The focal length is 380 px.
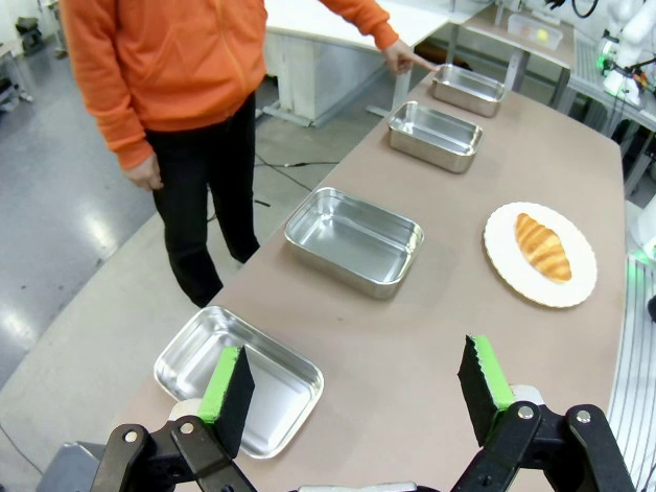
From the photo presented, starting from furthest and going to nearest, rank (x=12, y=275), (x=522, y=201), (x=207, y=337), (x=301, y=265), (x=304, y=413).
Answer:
(x=12, y=275)
(x=522, y=201)
(x=301, y=265)
(x=207, y=337)
(x=304, y=413)

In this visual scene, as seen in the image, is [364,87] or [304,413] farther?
[364,87]

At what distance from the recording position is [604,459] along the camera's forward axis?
65mm

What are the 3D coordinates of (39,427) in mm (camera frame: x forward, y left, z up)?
(1113, 1208, -754)

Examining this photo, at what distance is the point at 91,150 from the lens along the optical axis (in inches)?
84.25

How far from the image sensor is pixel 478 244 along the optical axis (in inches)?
23.63

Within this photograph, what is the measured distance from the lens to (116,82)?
58.6 cm

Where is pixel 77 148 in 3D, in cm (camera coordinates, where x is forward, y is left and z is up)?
(216.7, 173.3, 67.9)

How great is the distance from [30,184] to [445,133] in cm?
253.6

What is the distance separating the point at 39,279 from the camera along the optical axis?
1532 mm

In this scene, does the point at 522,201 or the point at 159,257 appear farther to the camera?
the point at 159,257

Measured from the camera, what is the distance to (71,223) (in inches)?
69.25

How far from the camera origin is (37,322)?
54.97 inches

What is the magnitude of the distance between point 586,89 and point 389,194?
1.37 meters

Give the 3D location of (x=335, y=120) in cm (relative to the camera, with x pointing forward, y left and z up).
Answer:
(229.4, -4.9, 78.8)

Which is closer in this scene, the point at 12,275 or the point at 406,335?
the point at 406,335

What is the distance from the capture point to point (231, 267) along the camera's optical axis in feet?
5.30

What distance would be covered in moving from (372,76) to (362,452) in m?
2.63

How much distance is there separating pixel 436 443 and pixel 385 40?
86.1 centimetres

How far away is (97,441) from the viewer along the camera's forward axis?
1.13 meters

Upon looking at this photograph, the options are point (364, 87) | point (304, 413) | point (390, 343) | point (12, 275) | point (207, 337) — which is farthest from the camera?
point (364, 87)

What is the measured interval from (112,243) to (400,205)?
1594 mm

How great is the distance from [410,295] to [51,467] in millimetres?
999
